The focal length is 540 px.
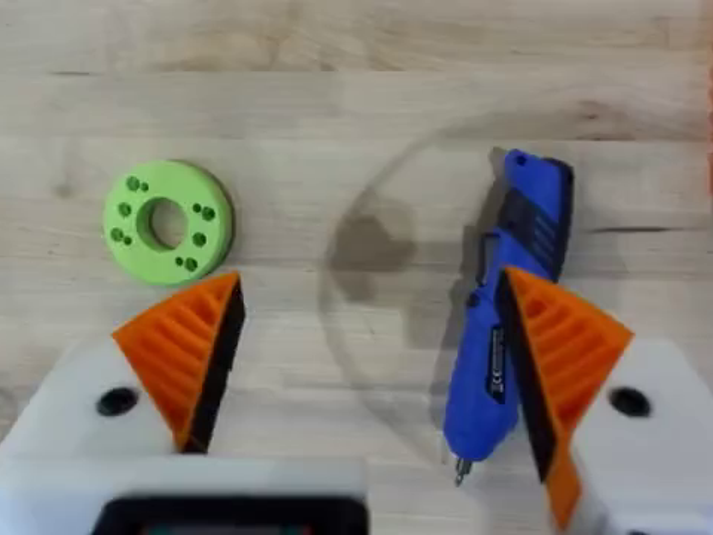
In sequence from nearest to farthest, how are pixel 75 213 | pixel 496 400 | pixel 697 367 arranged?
pixel 496 400 → pixel 697 367 → pixel 75 213

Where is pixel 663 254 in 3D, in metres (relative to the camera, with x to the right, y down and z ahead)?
(0.205, -0.008, 0.362)

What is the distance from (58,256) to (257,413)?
19.2cm

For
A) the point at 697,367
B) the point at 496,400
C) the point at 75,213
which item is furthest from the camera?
the point at 75,213

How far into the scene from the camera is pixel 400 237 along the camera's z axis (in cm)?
38.0

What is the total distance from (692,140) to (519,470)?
0.833 ft

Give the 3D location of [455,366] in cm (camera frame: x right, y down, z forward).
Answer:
(6.5, 6.5, 36.0)

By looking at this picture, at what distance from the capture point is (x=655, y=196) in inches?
14.08

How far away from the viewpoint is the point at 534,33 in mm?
352

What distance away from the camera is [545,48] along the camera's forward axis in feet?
1.156

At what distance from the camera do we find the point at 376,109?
0.369 meters

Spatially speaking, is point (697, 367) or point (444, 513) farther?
point (444, 513)

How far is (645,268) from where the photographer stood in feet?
1.196

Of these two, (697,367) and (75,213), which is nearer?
(697,367)

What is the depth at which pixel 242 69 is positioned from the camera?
37.6cm

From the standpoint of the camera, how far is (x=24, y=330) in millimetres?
423

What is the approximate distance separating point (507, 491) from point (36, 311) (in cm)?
37.9

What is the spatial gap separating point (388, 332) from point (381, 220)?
0.263 feet

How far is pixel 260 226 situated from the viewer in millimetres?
390

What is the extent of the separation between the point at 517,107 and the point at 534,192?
0.067 metres

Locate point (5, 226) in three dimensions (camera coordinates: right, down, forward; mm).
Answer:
(-267, -31, 412)

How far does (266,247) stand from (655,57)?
0.287 meters
